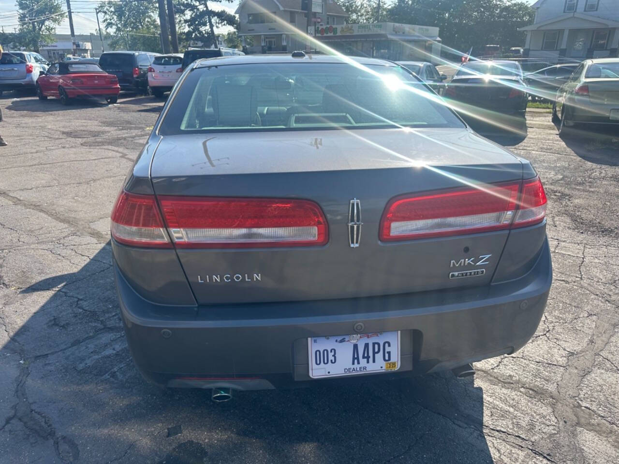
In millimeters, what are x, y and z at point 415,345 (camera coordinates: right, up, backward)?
(441, -475, -2135)

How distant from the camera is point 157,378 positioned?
7.08ft

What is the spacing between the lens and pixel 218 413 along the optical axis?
8.40ft

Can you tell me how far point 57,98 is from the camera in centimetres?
1822

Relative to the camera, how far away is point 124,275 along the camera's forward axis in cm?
217

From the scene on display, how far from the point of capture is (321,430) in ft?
8.00

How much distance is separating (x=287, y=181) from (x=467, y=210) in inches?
29.1

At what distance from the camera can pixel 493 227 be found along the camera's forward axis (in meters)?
2.11

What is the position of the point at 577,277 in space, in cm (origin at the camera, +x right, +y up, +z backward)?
(212, -36, -404)

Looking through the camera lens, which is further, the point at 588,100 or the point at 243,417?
the point at 588,100

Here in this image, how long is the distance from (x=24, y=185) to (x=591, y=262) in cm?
666

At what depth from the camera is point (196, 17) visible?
61.1 metres

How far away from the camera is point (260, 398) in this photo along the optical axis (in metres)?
2.67

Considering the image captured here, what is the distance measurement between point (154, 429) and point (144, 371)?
1.46ft

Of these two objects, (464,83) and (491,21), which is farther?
(491,21)

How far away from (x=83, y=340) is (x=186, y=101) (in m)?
1.61

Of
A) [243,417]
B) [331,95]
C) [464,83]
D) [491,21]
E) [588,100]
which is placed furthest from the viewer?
[491,21]

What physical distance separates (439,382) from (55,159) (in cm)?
778

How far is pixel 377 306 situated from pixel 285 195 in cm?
58

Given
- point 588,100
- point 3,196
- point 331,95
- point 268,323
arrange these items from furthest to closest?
point 588,100
point 3,196
point 331,95
point 268,323

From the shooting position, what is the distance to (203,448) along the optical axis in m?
2.32

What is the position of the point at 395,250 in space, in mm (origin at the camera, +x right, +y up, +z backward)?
(338, -71, -2016)

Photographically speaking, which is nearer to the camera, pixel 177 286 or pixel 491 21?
pixel 177 286
